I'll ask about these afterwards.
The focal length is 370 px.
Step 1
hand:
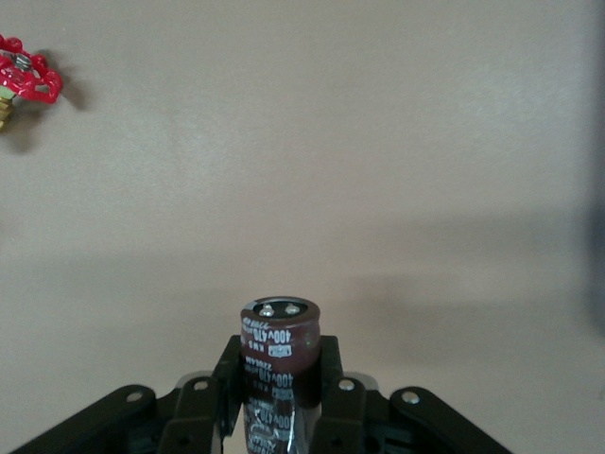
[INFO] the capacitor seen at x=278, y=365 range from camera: 12.8cm
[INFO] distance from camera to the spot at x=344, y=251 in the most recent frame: 25.5cm
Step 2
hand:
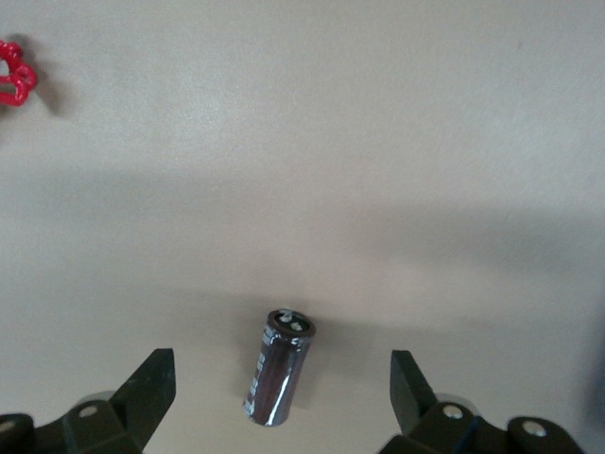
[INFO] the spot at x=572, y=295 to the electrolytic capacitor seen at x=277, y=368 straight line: 17.2cm
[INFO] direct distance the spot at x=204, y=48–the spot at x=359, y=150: 10.4cm
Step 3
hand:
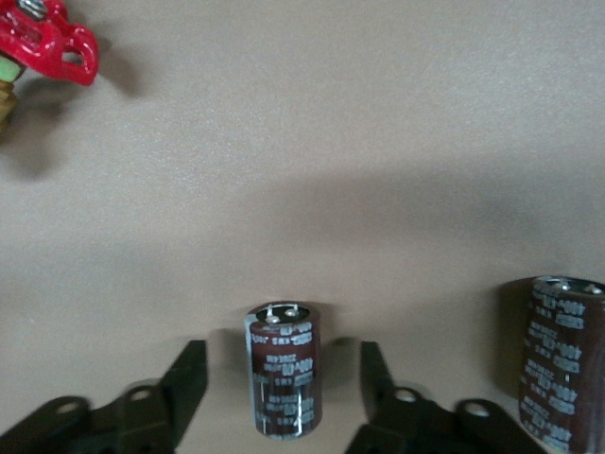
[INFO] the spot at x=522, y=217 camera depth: 15.1cm
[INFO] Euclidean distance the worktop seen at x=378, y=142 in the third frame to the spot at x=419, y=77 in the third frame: 3.0cm
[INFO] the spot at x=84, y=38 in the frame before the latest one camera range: 21.1cm
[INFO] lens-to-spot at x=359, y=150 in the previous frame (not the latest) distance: 20.5cm
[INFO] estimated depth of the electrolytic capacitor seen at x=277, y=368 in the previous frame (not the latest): 20.2cm
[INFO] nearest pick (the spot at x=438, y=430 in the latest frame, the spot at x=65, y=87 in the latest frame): the spot at x=438, y=430 in the latest frame
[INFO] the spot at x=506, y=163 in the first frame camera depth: 23.8cm
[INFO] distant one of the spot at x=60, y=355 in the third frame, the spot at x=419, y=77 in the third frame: the spot at x=60, y=355 in the third frame
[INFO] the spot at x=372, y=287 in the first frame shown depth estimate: 25.6cm
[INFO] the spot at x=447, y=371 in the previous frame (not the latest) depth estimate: 22.3cm
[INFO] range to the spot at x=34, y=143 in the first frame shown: 26.6cm
